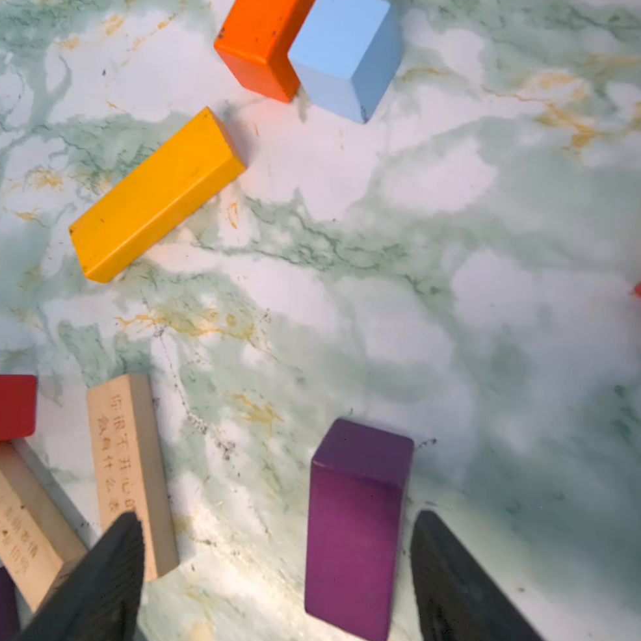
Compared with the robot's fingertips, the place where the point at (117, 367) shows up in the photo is higher.
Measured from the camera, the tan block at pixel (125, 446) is 18 cm away.
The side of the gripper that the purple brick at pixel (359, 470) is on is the right.
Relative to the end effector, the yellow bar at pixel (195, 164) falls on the left.
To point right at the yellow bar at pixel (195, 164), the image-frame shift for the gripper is up.
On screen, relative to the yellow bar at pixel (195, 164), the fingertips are lower.
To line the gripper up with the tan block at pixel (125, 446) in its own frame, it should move 6 cm to the left and 5 cm down.
